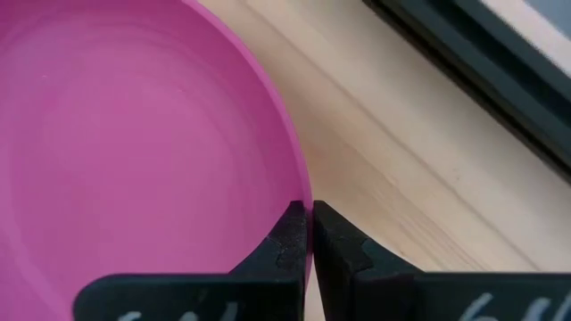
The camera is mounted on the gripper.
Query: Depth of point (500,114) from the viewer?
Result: I'd say 124 mm.
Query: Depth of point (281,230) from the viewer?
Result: I'd say 80 mm.
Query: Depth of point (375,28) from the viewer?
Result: I'd say 132 mm.
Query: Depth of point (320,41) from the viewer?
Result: I'd say 137 mm.
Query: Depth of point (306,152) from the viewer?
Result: I'd say 142 mm.
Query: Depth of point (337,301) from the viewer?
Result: I'd say 72 mm.
